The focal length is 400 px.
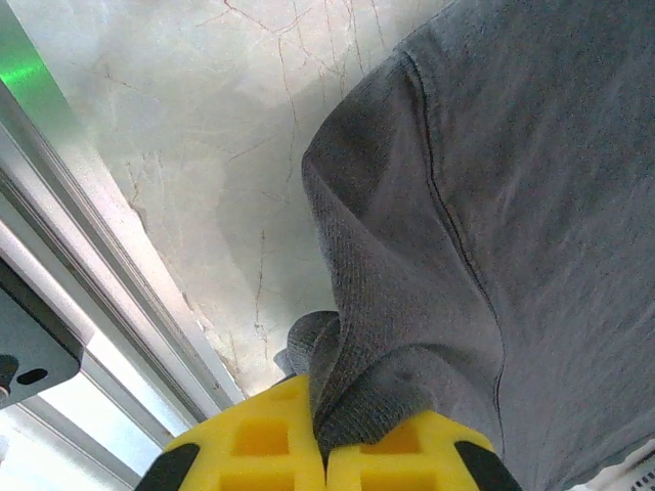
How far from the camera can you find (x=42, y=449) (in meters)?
0.191

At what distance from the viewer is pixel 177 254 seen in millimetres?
158

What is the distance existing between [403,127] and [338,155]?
0.095ft

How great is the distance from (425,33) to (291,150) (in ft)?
0.207

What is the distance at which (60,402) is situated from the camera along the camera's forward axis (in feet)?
0.589

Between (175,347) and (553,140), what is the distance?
202 millimetres

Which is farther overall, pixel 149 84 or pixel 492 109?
pixel 492 109

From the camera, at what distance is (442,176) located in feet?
0.565

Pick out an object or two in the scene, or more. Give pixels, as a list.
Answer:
- fabric [409,308]

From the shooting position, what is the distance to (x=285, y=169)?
15.3cm

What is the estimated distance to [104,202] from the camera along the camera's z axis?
139 millimetres

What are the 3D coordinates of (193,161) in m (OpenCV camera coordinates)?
(-0.045, -0.030, 0.141)

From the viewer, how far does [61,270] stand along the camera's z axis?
147 mm

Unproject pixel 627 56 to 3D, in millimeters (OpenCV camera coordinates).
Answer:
(135, -84, 176)

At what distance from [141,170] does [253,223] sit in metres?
0.045

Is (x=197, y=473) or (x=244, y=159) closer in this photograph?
(x=197, y=473)

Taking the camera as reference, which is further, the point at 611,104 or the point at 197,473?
the point at 611,104

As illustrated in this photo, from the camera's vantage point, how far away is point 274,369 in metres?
0.212
